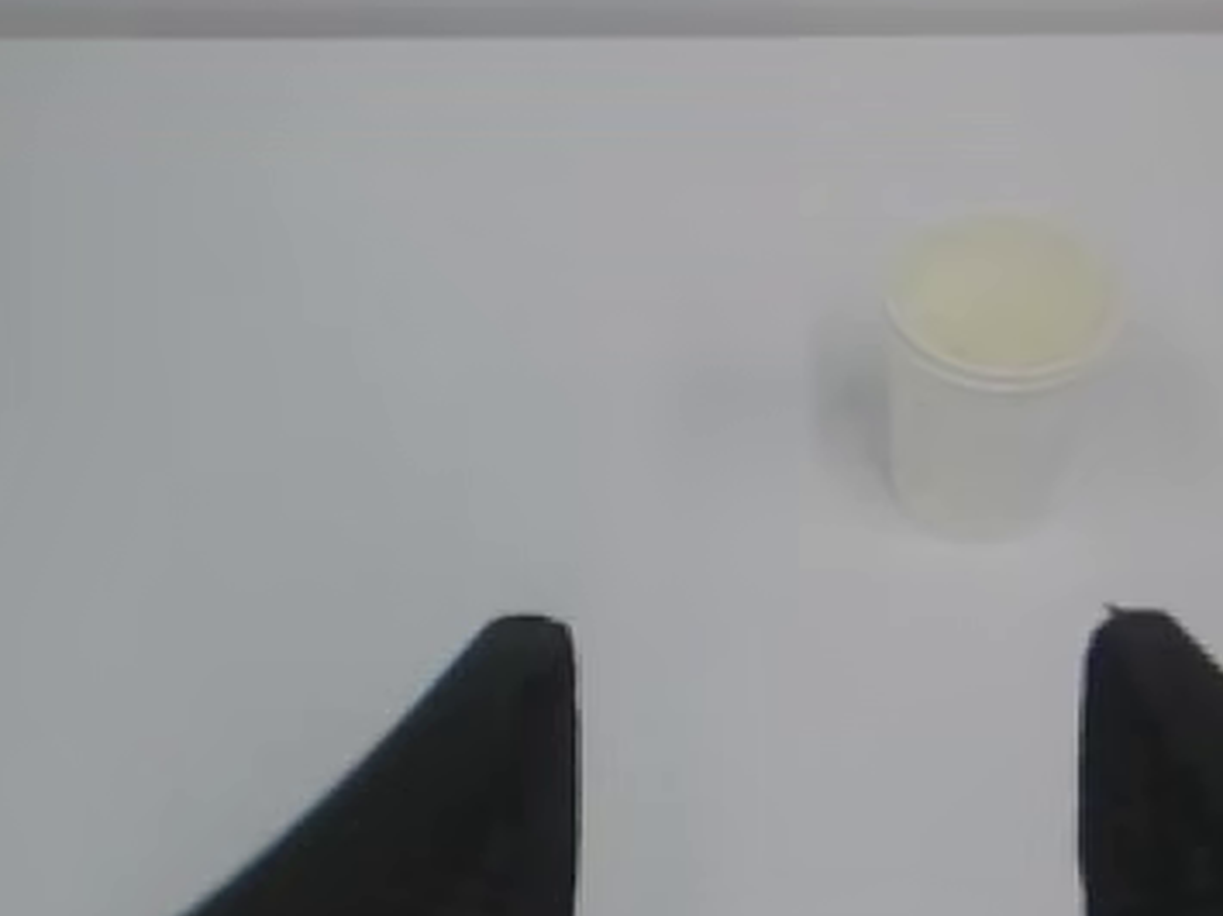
How wide should I open the fingers to get around the white paper cup?
5.5 cm.
How long is the white paper cup from one end to the other?
9.9 cm.
How far does the white paper cup lie from the point of view of this shot?
53.2 cm.
